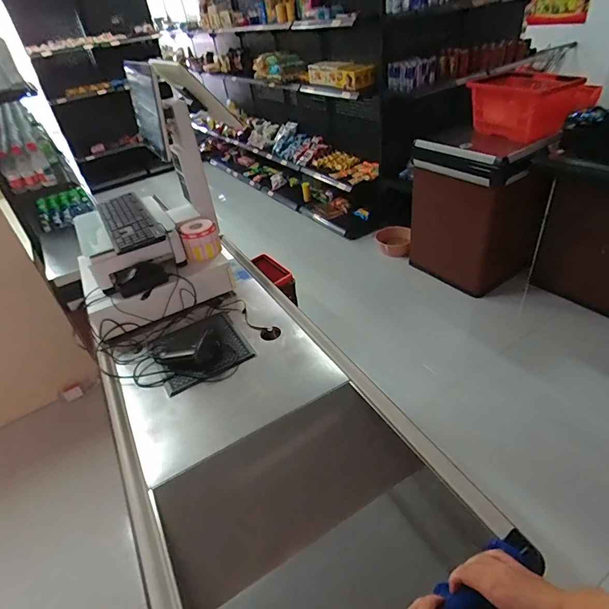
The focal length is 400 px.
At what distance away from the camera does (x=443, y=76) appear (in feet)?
7.72

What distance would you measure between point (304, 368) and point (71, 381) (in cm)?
157.4

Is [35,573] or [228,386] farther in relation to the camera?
[35,573]

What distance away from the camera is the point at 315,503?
1.48m

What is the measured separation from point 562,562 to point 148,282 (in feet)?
5.05

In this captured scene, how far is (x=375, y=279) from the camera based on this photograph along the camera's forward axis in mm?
2455

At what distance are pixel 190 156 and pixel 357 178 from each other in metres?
1.66

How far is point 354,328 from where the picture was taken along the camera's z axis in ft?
7.84

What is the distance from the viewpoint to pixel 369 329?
7.801 feet

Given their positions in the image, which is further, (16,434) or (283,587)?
(16,434)

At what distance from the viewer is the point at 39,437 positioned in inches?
77.51

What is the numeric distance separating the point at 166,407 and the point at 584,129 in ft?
5.92

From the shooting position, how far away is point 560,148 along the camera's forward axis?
1.68 m

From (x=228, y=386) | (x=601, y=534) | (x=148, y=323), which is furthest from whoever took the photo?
(x=601, y=534)

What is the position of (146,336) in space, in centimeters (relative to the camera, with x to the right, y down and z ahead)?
(-44.8, 9.2, 114.7)

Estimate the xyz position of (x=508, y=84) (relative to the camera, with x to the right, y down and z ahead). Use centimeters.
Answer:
(87.5, -94.6, 173.4)

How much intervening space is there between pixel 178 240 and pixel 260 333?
1.272ft

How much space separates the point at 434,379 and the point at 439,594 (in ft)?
4.78

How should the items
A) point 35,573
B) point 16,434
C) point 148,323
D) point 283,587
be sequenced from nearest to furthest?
point 283,587 < point 148,323 < point 35,573 < point 16,434

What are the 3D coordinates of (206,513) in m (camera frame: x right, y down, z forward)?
(-0.336, 0.722, 1.391)

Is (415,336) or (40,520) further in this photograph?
(415,336)

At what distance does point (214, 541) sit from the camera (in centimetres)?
137.0

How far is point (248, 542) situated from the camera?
140.8 cm
